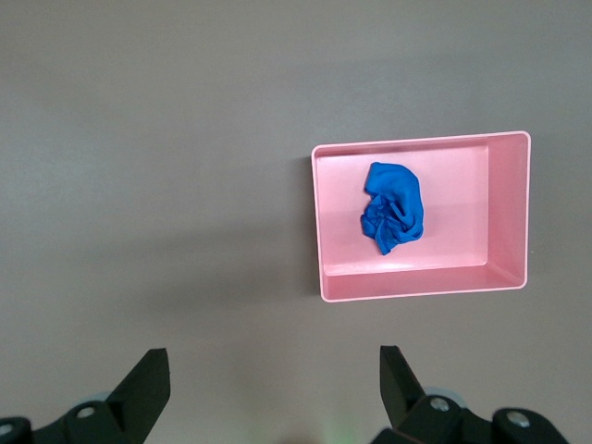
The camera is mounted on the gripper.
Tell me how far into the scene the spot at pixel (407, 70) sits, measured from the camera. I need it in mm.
About 588mm
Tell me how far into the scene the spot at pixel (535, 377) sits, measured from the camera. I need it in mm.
About 678mm
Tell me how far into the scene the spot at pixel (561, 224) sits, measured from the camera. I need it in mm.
About 626mm
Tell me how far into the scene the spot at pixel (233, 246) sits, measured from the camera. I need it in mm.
About 643mm
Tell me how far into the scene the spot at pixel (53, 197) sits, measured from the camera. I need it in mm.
About 632mm
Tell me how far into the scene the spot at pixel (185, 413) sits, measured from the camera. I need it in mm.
About 702mm
